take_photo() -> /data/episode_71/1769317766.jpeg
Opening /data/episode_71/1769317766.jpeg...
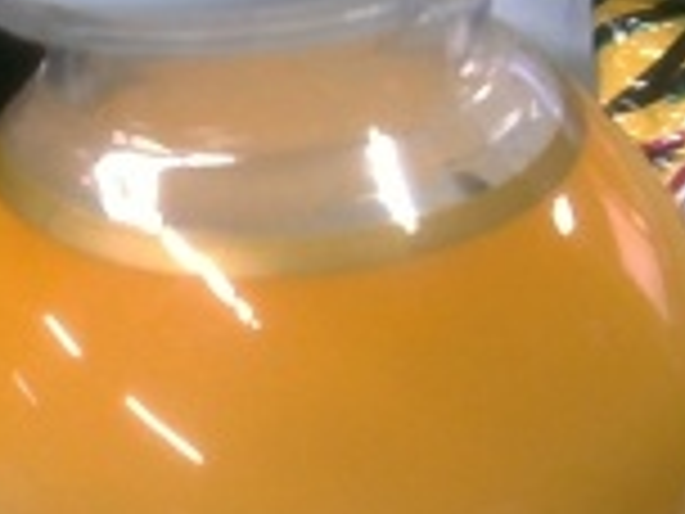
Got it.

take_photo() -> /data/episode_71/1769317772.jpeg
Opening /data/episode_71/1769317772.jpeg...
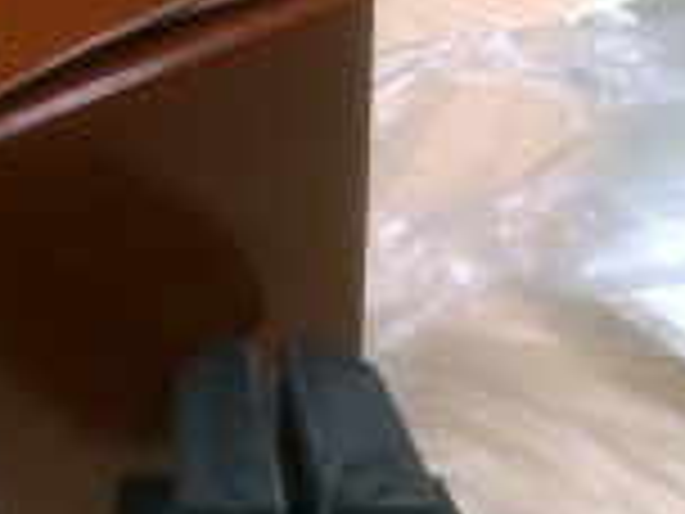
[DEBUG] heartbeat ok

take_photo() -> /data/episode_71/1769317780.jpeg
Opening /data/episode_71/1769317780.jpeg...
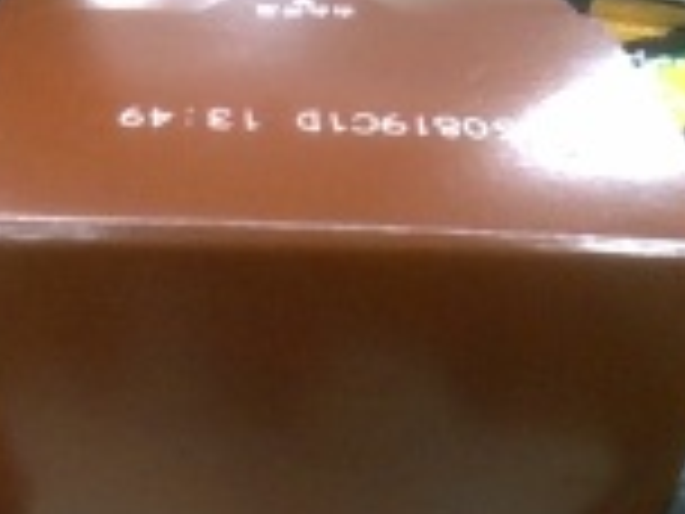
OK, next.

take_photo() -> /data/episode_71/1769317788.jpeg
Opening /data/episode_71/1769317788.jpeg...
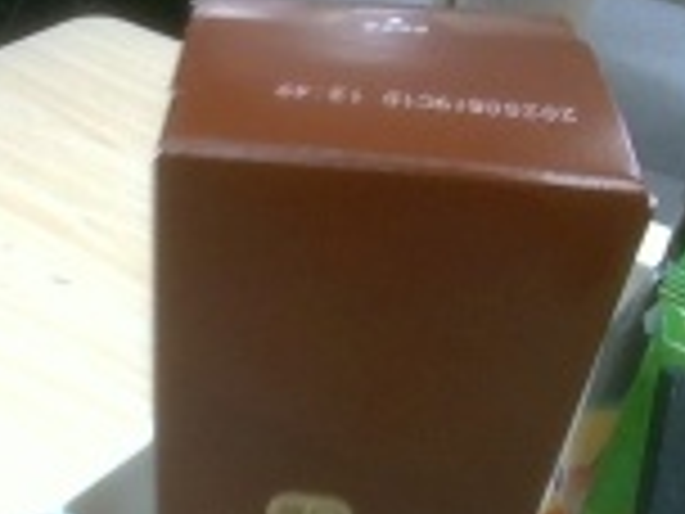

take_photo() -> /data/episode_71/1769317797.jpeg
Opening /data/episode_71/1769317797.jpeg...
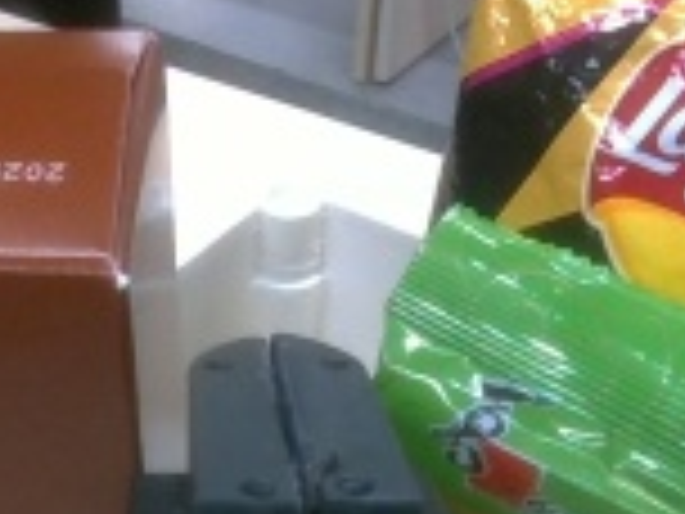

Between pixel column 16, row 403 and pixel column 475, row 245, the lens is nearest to pixel column 16, row 403.
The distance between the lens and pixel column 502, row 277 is 16.4 centimetres.
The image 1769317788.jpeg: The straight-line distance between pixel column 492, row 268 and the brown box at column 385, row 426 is 2.6 centimetres.
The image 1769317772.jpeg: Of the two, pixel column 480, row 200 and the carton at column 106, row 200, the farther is pixel column 480, row 200.
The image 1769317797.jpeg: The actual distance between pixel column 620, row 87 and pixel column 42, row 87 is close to 9.7 centimetres.
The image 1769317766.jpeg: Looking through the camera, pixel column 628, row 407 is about 6.5 centimetres away.
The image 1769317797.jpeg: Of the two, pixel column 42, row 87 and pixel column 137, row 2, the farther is pixel column 137, row 2.
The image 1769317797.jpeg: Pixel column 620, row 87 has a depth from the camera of 16.5 centimetres.
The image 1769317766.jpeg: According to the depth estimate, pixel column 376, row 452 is 5.7 centimetres from the camera.
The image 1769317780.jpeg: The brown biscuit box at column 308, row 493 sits 7.3 centimetres from the camera.
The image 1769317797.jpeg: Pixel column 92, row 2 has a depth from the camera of 134.7 centimetres.
